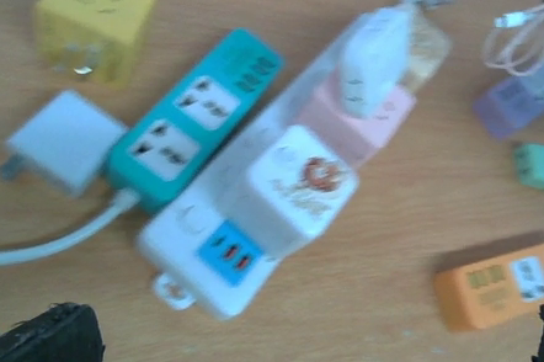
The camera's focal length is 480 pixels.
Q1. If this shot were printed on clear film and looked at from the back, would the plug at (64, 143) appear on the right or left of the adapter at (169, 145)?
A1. right

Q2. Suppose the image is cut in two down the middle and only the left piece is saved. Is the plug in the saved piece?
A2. yes

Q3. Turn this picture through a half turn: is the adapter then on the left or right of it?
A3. right

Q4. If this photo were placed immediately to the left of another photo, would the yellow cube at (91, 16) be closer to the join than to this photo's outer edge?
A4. no

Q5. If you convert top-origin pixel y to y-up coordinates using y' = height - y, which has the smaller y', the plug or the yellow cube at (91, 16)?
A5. the plug

